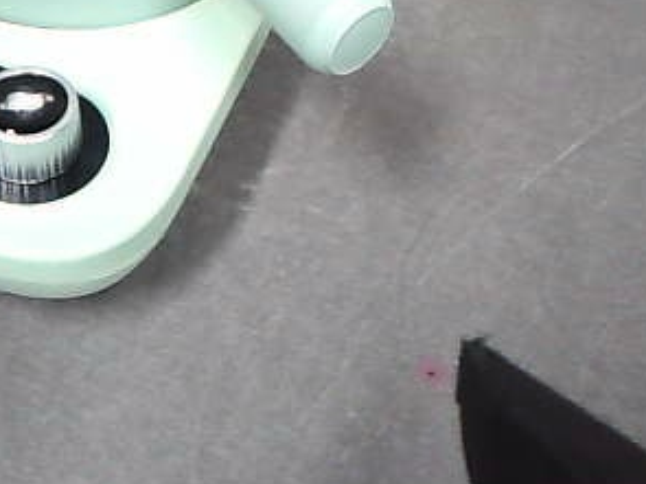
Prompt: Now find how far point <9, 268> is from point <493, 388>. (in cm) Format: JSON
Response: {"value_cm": 21.3}

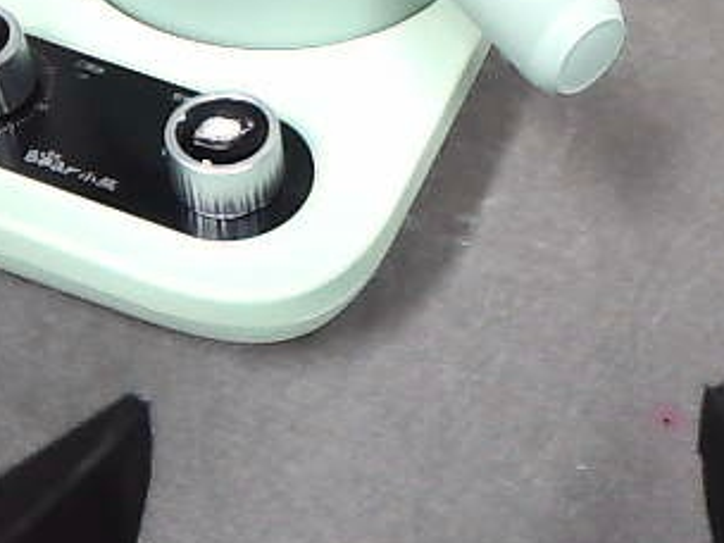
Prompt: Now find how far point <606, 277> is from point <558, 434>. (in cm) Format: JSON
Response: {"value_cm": 6.4}

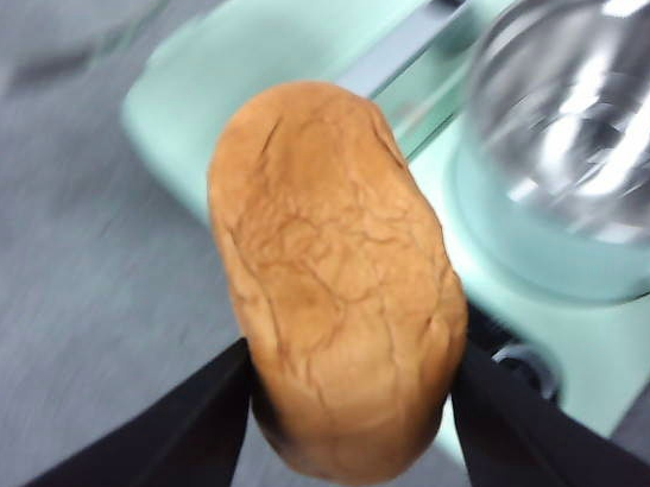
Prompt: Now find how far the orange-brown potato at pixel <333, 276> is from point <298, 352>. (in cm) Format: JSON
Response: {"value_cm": 1.6}

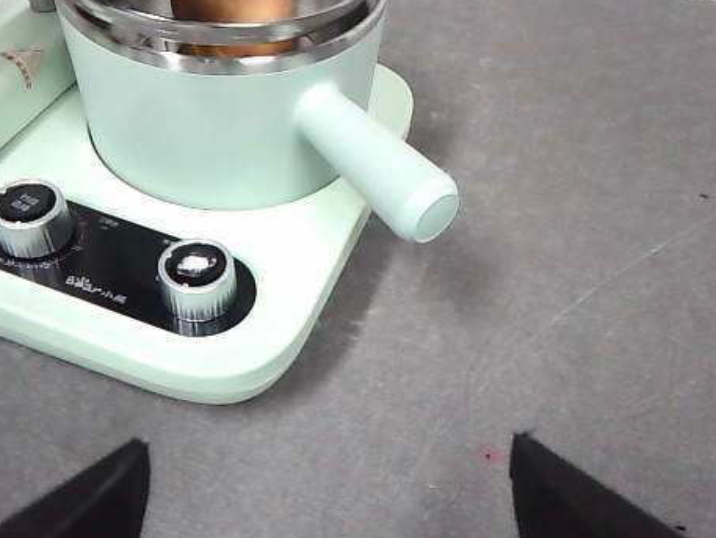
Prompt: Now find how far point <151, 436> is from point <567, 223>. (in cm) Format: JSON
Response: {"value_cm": 28.3}

